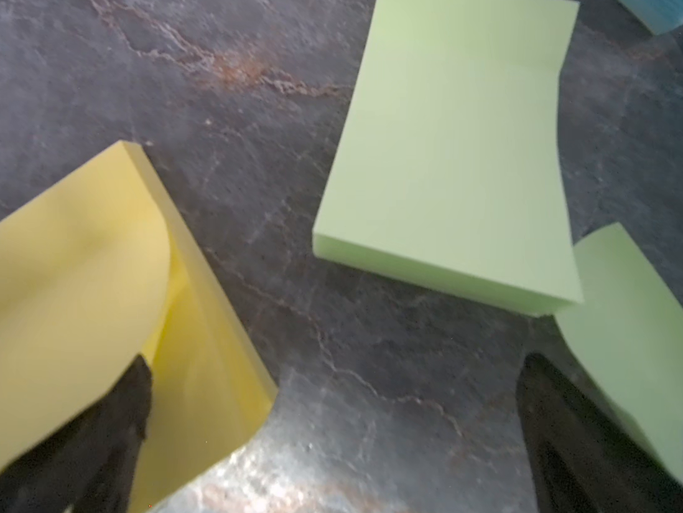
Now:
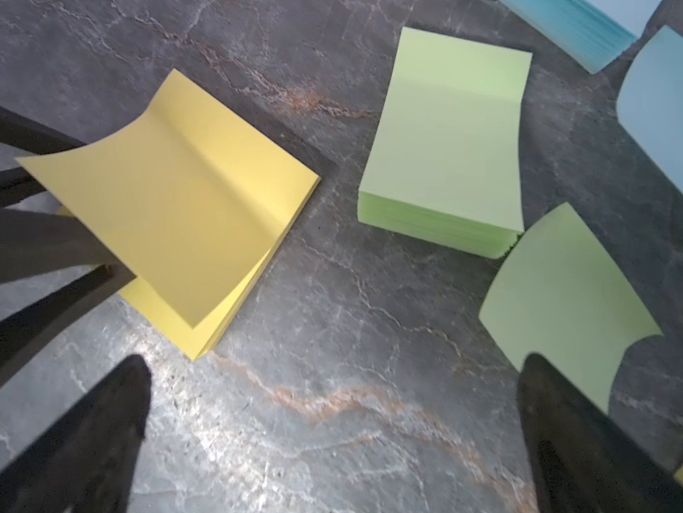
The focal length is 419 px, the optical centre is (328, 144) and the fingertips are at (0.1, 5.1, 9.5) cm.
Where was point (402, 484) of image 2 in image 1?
out of view
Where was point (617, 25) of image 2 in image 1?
out of view
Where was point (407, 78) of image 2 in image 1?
[392, 41]
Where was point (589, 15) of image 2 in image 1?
out of view
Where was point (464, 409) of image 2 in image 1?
[464, 508]
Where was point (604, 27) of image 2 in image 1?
out of view
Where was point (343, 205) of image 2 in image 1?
[297, 224]
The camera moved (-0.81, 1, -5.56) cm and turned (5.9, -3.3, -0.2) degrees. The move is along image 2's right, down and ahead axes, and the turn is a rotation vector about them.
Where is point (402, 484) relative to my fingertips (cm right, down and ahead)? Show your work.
Match in image 1: out of view, so can't triangulate
Estimated depth ~ 15.3 cm
Right of the camera ~ 2.7 cm
Down from the camera ~ 11.6 cm
Offset = (right, down, depth) - fingertips = (2.7, 11.6, 15.3) - (0.1, 5.1, 9.5) = (2.6, 6.5, 5.8) cm
Between the fingers? no
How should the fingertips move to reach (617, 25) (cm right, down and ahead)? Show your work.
Match in image 1: out of view, so can't triangulate
Estimated depth ~ 14.7 cm
Right of the camera ~ 10.1 cm
Down from the camera ~ -3.9 cm
Offset = (right, down, depth) - fingertips = (10.1, -3.9, 14.7) - (0.1, 5.1, 9.5) = (10.0, -9.0, 5.2) cm
Between the fingers? no
